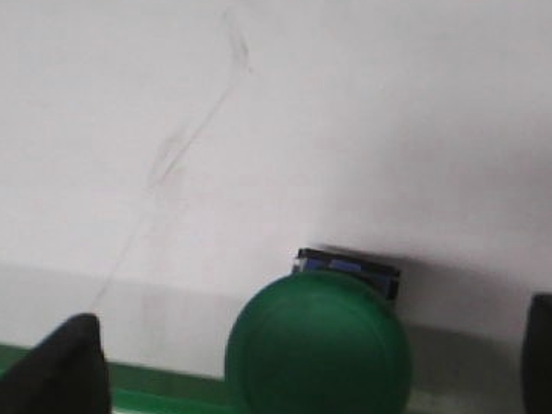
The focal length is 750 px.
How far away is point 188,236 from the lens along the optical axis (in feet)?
0.787

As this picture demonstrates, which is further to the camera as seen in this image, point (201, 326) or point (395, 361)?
point (201, 326)

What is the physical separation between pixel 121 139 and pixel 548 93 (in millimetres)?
135

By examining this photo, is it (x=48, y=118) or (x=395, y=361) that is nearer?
(x=395, y=361)

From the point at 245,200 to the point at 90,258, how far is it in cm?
5.2

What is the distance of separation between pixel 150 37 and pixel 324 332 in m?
0.130

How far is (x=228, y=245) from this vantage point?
0.238 m

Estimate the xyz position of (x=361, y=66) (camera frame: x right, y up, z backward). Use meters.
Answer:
(0.027, 0.044, -0.234)

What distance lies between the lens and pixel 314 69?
9.31 inches

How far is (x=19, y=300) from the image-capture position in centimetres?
24.5

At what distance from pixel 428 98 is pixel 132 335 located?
118 mm

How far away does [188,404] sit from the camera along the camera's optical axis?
8.28 inches

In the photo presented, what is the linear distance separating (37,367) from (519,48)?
181 millimetres

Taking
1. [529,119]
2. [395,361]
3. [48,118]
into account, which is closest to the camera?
[395,361]

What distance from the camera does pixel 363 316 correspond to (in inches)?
6.12

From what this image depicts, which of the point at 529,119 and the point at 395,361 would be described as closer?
the point at 395,361

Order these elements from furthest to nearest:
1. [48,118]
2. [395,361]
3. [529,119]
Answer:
[48,118] → [529,119] → [395,361]

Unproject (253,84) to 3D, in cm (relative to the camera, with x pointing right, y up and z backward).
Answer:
(-0.7, 3.9, -23.9)

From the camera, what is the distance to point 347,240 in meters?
0.233

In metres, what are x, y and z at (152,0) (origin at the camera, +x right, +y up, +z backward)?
(-0.041, 0.068, -0.245)

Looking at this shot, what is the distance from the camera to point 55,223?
24.6cm

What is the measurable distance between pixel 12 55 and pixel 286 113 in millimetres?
93

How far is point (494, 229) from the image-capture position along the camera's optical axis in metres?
0.228
